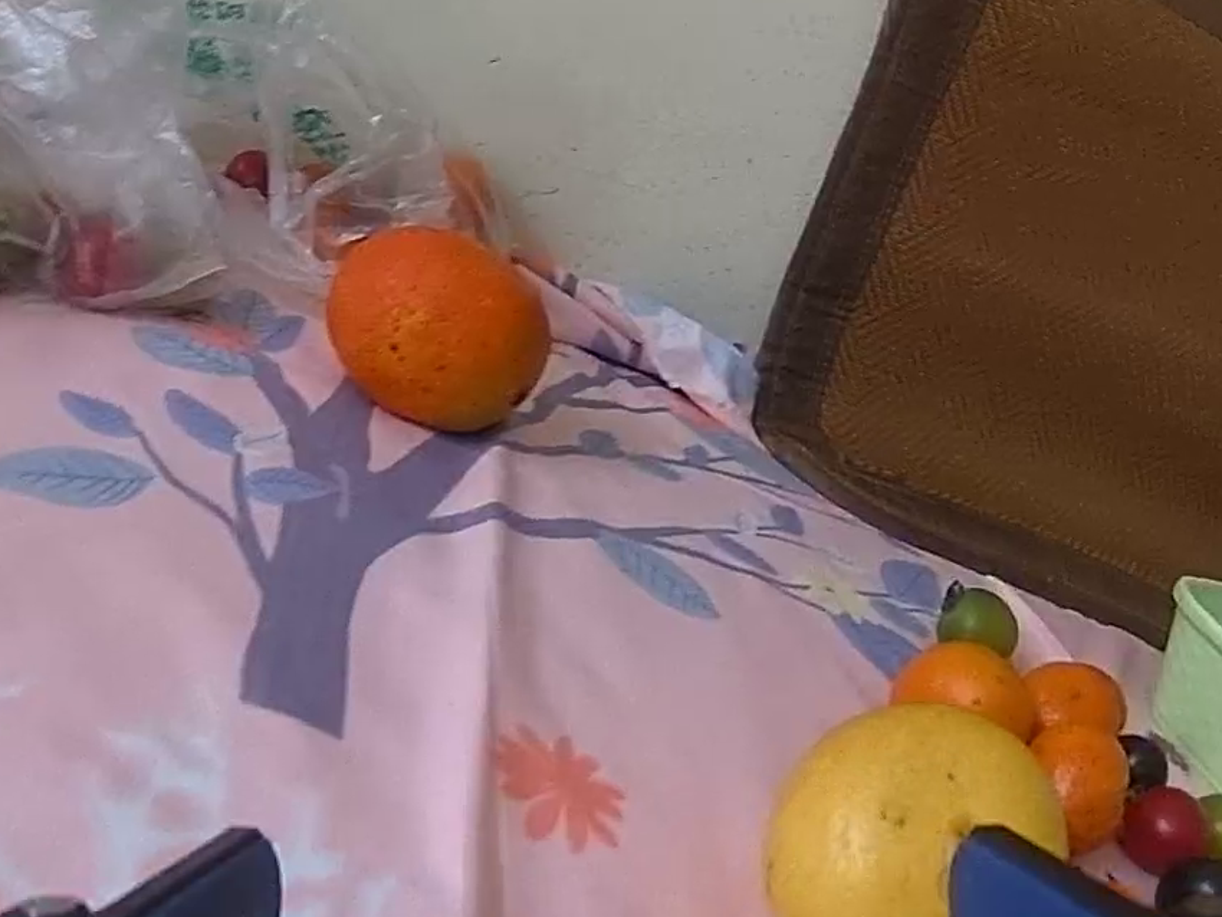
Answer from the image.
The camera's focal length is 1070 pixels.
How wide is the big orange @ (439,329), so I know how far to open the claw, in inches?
2.9 inches
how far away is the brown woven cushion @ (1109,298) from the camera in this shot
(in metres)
0.492 metres
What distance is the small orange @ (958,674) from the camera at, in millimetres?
283 millimetres
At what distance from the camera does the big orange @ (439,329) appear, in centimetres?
31.7 centimetres
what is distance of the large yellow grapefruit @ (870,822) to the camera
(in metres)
0.202 metres
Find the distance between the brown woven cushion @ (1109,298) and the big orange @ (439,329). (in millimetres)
355 millimetres
